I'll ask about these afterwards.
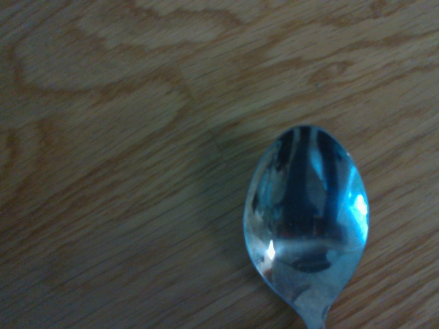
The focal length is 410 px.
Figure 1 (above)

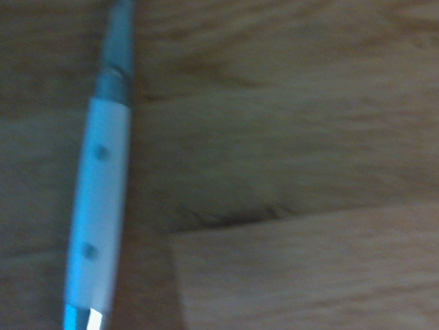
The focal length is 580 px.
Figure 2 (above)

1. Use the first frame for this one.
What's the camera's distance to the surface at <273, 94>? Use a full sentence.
The range from the camera to the surface at <273, 94> is 6.6 inches.
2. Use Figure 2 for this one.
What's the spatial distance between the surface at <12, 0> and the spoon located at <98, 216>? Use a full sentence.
The vector from the surface at <12, 0> to the spoon located at <98, 216> has a length of 4.0 inches.
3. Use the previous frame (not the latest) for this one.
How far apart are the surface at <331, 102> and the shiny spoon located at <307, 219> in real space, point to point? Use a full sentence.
The Euclidean distance from the surface at <331, 102> to the shiny spoon located at <307, 219> measures 2.2 inches.
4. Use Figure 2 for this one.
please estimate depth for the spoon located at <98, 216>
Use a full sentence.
The camera is separated from the spoon located at <98, 216> by 9.5 inches.
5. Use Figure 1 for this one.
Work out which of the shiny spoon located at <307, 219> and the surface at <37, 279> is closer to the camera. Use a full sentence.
Between the surface at <37, 279> and the shiny spoon located at <307, 219>, the nearer to the camera turns out to be the shiny spoon located at <307, 219>.
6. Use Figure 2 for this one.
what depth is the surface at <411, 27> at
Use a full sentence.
The z-distance from the camera to the surface at <411, 27> is 9.9 inches.
